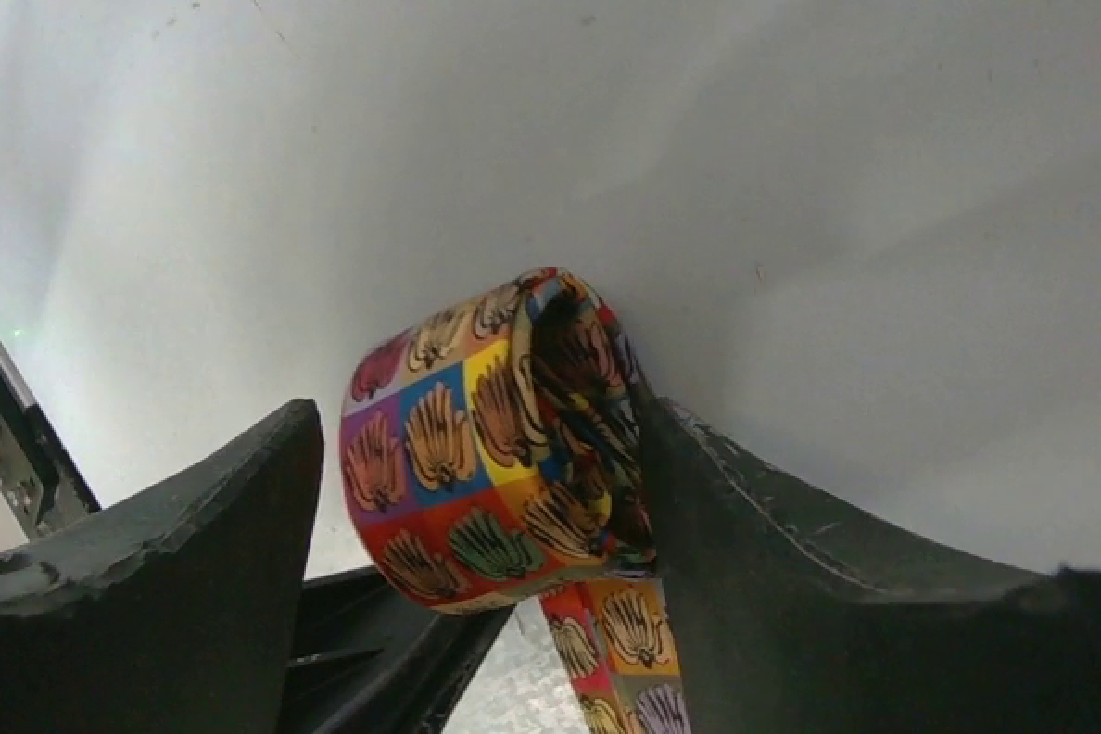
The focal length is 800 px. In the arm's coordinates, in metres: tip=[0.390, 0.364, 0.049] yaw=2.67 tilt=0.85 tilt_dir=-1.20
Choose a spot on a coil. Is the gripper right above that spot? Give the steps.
Coil: at (486, 442)
Spot straight below the gripper: (477, 408)
Gap right in the image ≈ 0.009 m
Gap up in the image ≈ -0.001 m
Image right, in the arm's axes = (cos(yaw), sin(yaw)) = (cos(2.67), sin(2.67)) = (-0.891, 0.454)
Image up, in the arm's axes = (-sin(yaw), cos(yaw)) = (-0.454, -0.891)
Move = gap right × image right + gap up × image up = 0.009 × (-0.891, 0.454) + (-0.001) × (-0.454, -0.891) = (-0.008, 0.005) m
New position = tip + move = (0.390, 0.364) + (-0.008, 0.005) = (0.382, 0.369) m
Length of the move = √((-0.008)² + 0.005²) = 0.009 m
Lined up (within 0.02 m)? 0.009 < 0.02, so yes
